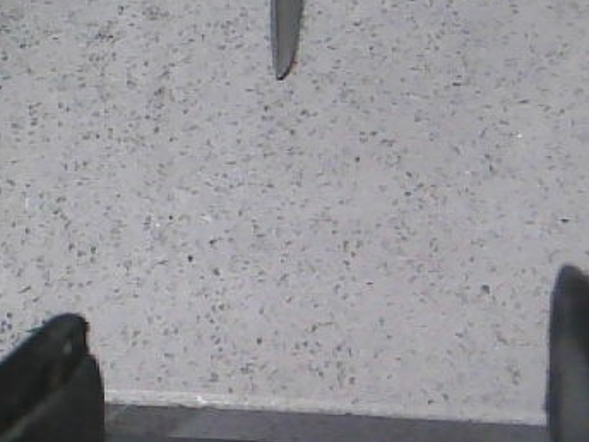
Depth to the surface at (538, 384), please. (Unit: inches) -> 11.1
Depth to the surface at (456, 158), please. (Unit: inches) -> 12.7
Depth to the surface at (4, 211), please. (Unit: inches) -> 11.5
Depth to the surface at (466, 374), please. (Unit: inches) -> 11.1
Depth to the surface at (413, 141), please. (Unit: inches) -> 12.7
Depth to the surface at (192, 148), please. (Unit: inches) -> 12.3
